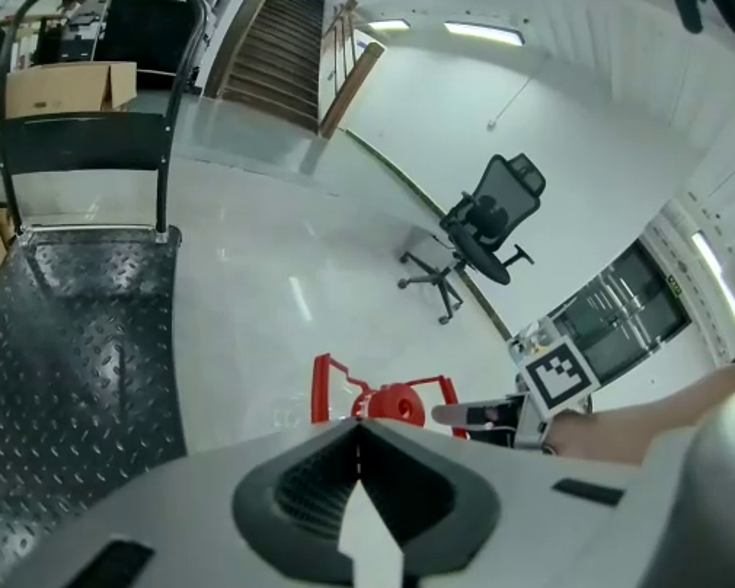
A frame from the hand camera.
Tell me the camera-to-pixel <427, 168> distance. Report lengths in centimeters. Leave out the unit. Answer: 281
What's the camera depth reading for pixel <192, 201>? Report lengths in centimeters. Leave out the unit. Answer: 81
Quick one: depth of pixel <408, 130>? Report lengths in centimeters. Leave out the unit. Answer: 301
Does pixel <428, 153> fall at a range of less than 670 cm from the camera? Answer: yes
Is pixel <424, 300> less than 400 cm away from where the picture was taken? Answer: yes
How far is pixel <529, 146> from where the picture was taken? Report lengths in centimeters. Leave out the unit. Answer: 184
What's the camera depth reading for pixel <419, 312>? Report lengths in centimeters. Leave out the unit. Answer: 143
